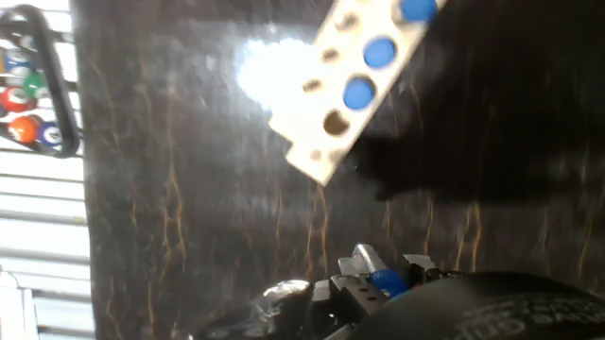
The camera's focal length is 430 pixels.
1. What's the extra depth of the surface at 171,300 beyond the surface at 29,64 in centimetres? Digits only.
6.3
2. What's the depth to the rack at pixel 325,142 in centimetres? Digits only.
31.6
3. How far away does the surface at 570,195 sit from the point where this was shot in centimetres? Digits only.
39.8
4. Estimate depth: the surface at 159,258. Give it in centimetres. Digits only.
44.4
